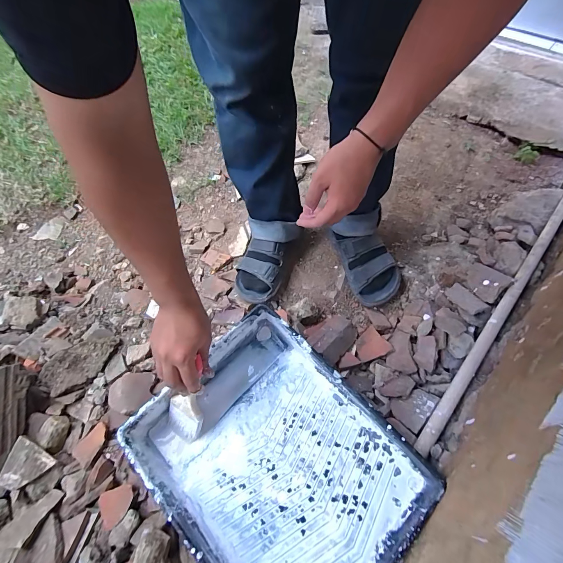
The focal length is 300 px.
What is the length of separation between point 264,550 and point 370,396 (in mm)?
281

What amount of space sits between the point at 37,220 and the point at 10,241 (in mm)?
90

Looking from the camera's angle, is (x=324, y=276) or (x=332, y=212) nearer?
(x=332, y=212)

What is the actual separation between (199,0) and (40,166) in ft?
2.98

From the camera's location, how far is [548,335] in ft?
1.38

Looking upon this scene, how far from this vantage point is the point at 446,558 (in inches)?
11.88

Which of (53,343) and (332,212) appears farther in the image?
(53,343)

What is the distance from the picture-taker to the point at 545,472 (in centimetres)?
26.1

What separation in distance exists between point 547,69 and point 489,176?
1.803 ft

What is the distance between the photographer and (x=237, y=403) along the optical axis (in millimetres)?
494

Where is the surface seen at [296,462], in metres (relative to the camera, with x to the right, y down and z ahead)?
(0.022, 0.259, 0.433)

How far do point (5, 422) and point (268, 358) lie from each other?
1.388 feet

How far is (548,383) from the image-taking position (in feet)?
1.11

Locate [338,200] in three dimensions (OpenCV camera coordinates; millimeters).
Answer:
(66, -95, 353)

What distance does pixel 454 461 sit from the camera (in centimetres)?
41.6

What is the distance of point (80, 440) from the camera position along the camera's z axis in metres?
0.49

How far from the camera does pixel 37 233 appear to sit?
87.4 cm

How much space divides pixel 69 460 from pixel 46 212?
0.74 meters

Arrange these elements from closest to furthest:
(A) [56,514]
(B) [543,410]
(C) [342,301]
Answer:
(B) [543,410], (A) [56,514], (C) [342,301]

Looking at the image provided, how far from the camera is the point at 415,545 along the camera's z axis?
0.36m

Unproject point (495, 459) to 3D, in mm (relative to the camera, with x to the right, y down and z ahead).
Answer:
(241, 200, 340)

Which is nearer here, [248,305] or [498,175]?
[248,305]

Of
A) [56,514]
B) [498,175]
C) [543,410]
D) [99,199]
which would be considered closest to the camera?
[99,199]
